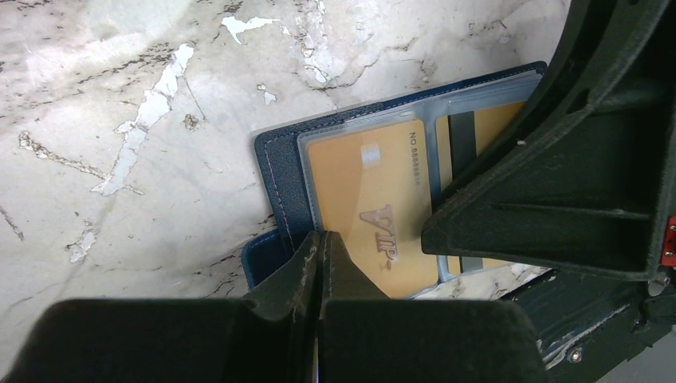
- Measured directly from the gripper's fingertips, is the gold card at (363, 188) at most 6.2 centimetres away? (Y/N)
- Y.
- Does the card holder at (278, 171) lie more than 8.1 centimetres away from the gripper's fingertips in a direct line? (Y/N)
- N.
